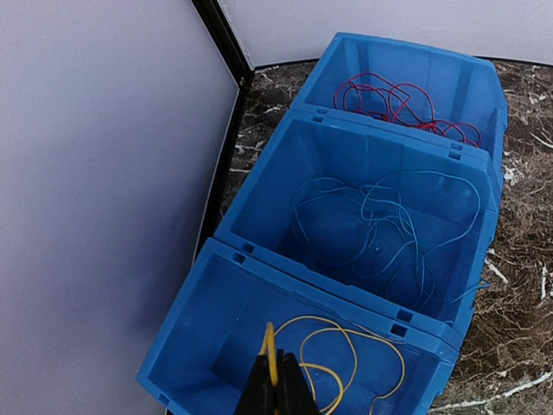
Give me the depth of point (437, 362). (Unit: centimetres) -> ~20.3 cm
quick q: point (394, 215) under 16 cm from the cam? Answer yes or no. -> No
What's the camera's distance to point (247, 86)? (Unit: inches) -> ~22.1 in
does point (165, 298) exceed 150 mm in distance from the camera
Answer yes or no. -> Yes
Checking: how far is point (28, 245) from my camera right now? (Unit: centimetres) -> ~19.5 cm
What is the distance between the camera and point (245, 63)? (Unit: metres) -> ~0.542 m
